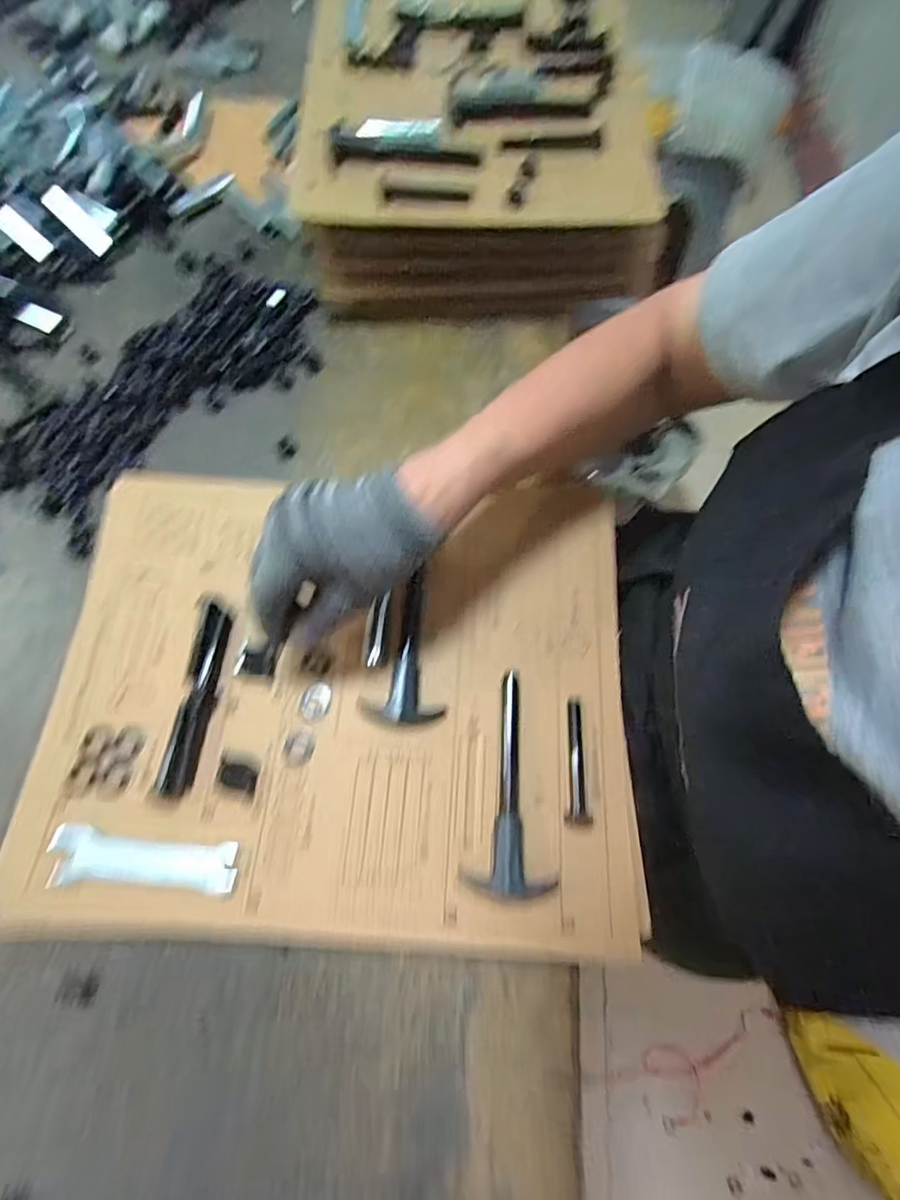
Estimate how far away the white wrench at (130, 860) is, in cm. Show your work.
Edge pixels: (46, 852), (235, 863)
True span across the view ≈ 11.3 cm
Span in the image = sqrt((235 - 46)^2 + (863 - 852)^2) = 189 px
Focal length ≈ 540 px
Distance from the camera = focal length * true span / span in the image = 540 * 11.3 / 189 = 32.3 cm
